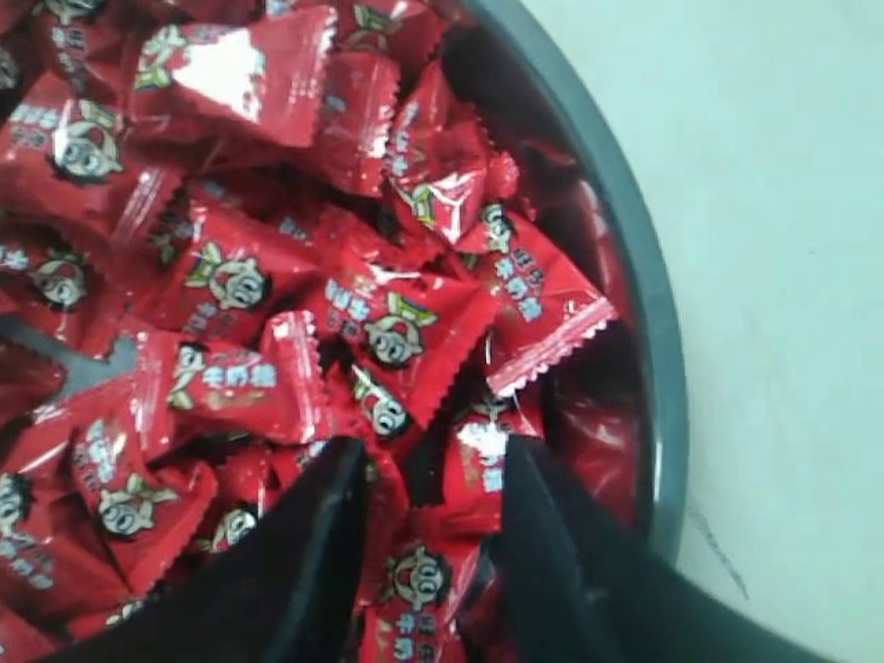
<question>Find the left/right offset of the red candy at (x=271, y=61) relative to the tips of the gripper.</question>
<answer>Left: 3.0 cm</answer>
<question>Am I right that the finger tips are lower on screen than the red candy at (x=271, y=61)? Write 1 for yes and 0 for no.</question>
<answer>1</answer>
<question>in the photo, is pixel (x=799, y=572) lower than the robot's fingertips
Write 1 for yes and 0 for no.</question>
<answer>1</answer>
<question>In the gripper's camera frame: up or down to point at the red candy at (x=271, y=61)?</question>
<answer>Up</answer>
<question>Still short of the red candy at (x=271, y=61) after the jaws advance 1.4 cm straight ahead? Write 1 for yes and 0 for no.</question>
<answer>1</answer>
